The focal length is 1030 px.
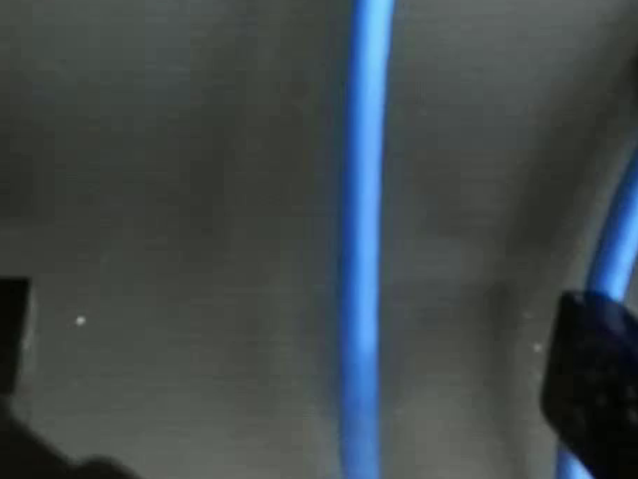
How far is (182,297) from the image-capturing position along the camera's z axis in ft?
0.575

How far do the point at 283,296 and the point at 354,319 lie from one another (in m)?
0.013

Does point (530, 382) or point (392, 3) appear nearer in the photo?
point (392, 3)

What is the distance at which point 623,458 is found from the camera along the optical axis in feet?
0.492

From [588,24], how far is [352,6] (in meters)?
0.036

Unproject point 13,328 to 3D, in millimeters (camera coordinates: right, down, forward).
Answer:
(-40, 12, 133)

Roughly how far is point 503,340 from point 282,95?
0.059 metres

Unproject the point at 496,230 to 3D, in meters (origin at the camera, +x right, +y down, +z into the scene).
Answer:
(0.028, -0.002, 0.179)

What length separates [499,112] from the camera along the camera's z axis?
0.171 m

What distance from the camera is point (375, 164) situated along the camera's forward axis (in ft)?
0.541

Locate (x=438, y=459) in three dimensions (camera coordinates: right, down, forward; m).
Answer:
(0.021, 0.040, 0.197)

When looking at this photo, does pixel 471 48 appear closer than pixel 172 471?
Yes

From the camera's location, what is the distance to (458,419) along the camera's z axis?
0.635 feet

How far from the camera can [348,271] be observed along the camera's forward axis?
0.560 ft

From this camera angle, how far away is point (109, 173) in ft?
0.538

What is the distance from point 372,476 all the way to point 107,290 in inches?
2.26

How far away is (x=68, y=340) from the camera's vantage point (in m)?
0.175

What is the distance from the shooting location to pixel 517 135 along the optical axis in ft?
0.567

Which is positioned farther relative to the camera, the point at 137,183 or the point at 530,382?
the point at 530,382

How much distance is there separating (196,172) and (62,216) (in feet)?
0.076

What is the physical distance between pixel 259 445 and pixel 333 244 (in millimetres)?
41
